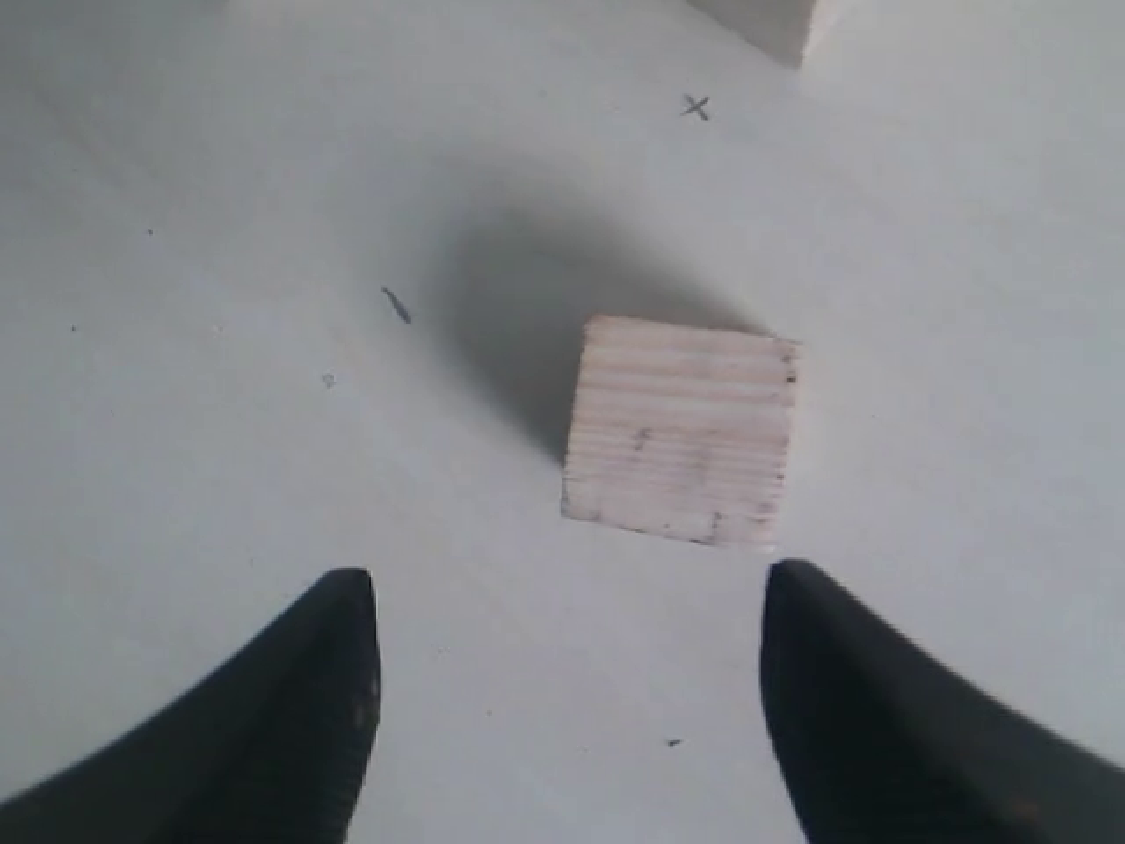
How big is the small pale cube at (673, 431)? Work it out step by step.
Real size ≈ 5.0 cm
Edges: (571, 419), (787, 446)
Size in pixels = √((787 − 571)² + (446 − 419)²) = 218 px
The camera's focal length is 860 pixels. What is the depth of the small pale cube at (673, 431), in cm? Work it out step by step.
Distance from the camera = focal length × real size ÷ size in pixels = 860 × 5.0 ÷ 218 = 19.7 cm
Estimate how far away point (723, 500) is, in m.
0.200
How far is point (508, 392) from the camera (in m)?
0.262
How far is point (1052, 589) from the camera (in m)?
0.231
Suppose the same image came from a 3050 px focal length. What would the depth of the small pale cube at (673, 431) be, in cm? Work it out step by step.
Distance from the camera = focal length × real size ÷ size in pixels = 3050 × 5.0 ÷ 218 = 70.0 cm
